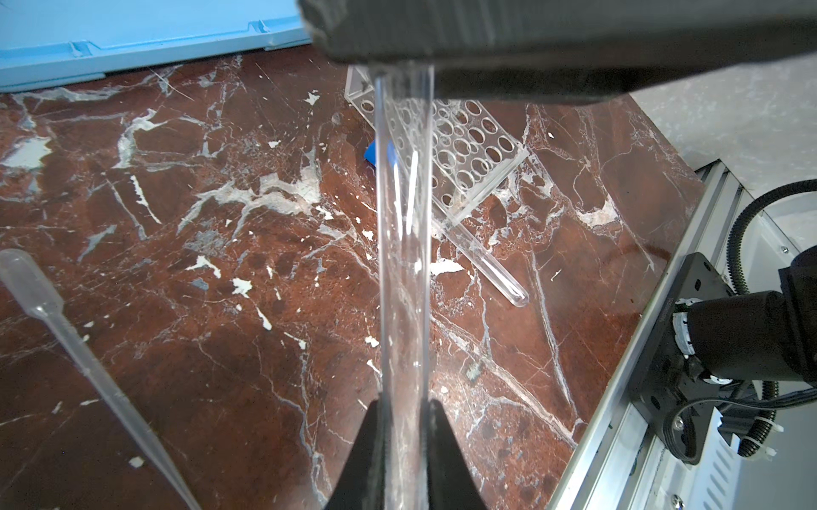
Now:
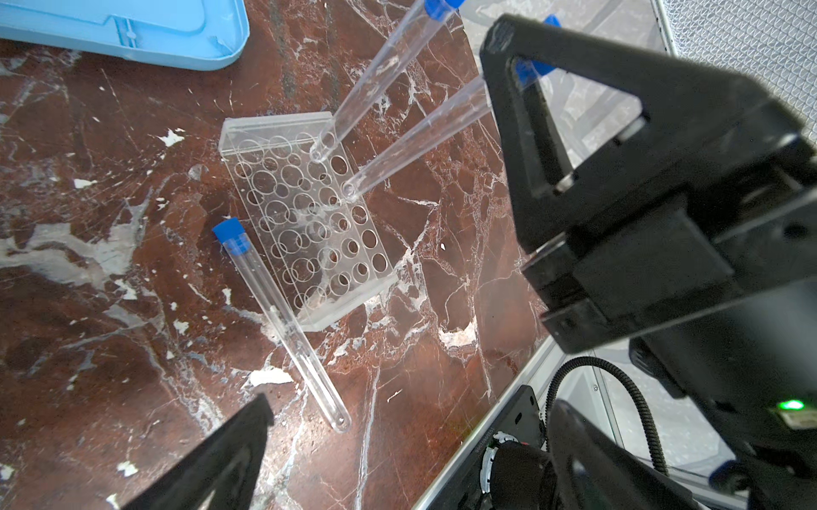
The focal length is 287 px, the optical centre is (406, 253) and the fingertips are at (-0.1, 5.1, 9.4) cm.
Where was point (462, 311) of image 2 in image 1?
[593, 191]
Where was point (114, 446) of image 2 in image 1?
[358, 325]
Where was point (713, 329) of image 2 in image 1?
out of view
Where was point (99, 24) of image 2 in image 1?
[246, 30]
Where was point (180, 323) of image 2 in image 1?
[367, 232]
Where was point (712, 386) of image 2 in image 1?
out of view
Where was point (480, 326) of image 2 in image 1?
[618, 203]
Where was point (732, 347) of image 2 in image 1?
out of view
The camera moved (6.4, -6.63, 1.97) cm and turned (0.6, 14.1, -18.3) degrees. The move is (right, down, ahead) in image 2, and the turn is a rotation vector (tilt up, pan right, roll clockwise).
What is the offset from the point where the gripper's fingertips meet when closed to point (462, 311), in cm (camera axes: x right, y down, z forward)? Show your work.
Same point in image 1: (593, 191)
Lens distortion: small, but non-square pixels can throw off triangulation
Depth ≈ 32.2 cm
Right of the camera ≈ 6.2 cm
Down from the camera ≈ 6.1 cm
From the fingertips = (right, down, depth) − fingertips = (6.2, 6.1, 32.2) − (-0.1, 5.1, 9.4) = (6.3, 1.0, 22.8) cm
Would the fingertips close on that exact spot? no
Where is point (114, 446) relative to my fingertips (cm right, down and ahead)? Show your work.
Same point in image 1: (358, 325)
Lens distortion: small
Corrected for the turn = (358, 325) rotated by (-0.6, -14.1, 18.3) degrees = (258, 302)
Disparity in x = 258 − 114 = 144 px
Pixels from centre = 258 − 406 = -148 px
Depth = (focal length × move right − pixels from centre × move ahead) / disparity = (287 × 6.4 − (-148) × 1.97) / 144 = (1836.8 − (-291.56)) / 144 = 2128.36 / 144 = 14.8 cm
Right of the camera ≈ -15.1 cm
Down from the camera ≈ 9.3 cm
From the fingertips = (right, down, depth) − fingertips = (-15.1, 9.3, 14.8) − (-0.1, 5.1, 9.4) = (-15.0, 4.2, 5.4) cm
Would the fingertips close on that exact spot? no
